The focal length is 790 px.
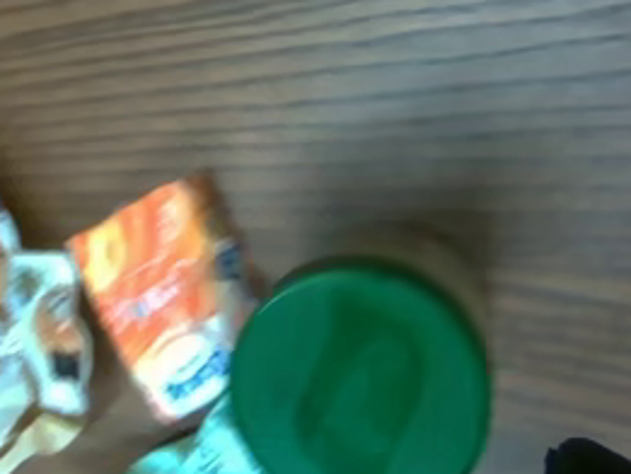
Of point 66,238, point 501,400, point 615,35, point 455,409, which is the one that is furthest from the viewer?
point 66,238

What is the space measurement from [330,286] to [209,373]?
87mm

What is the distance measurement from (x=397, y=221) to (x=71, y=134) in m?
0.129

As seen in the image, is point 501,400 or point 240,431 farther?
point 501,400

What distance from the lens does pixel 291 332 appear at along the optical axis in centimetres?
20.3

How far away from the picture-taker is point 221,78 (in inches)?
11.15

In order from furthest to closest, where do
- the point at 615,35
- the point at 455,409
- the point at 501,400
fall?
the point at 501,400
the point at 615,35
the point at 455,409

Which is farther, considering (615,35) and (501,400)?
(501,400)

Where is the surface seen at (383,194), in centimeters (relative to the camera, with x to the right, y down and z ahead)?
(2.2, -1.5, 27.9)

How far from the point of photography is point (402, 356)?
19.9 centimetres

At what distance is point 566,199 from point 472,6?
0.069m

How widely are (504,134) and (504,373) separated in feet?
0.261

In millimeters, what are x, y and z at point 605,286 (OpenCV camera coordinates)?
(90, 15, 270)

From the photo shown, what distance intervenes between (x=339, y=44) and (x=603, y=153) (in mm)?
91

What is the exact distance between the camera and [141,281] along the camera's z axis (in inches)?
10.49

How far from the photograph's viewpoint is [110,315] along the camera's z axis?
273 mm

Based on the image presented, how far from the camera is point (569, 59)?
0.861 feet

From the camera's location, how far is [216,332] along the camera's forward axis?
264 millimetres

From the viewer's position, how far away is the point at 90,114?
295 millimetres

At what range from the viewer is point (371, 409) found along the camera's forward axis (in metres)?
0.203

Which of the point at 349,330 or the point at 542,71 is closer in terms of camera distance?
the point at 349,330

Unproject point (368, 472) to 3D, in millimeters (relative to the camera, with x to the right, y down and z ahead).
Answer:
(12, 59, 205)

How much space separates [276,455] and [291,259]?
9.3 centimetres
